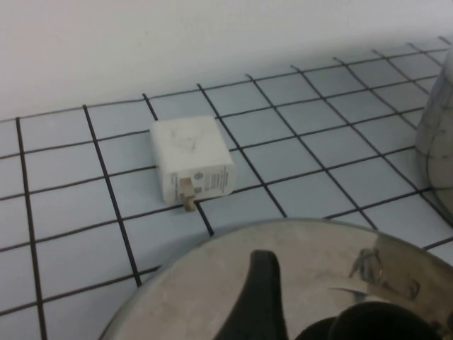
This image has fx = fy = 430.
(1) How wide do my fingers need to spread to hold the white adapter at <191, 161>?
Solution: 4.6 cm
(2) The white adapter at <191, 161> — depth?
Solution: 26.0 cm
